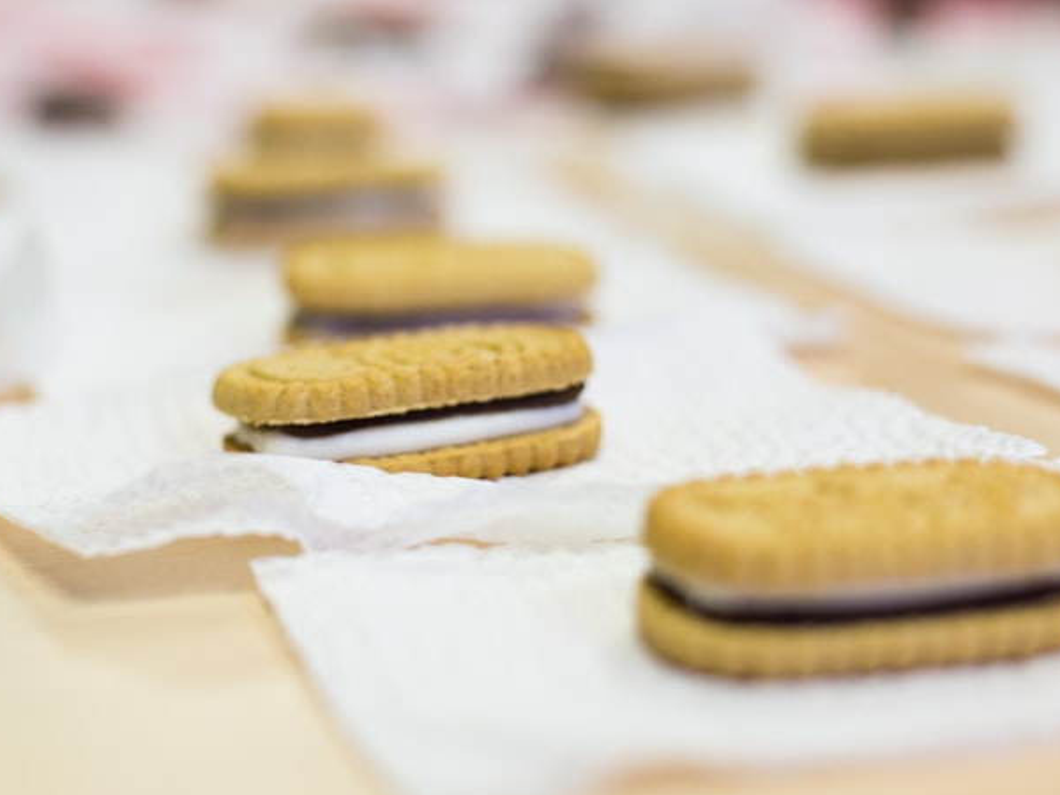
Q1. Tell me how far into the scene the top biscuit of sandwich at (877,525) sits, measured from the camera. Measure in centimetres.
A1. 36.9 centimetres

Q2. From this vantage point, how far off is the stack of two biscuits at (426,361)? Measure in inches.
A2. 17.8 inches

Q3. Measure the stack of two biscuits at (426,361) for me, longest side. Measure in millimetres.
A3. 59 millimetres

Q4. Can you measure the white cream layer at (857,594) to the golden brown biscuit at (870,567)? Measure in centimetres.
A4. 0.7 centimetres

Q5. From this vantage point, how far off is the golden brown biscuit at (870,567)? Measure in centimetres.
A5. 36.5 centimetres

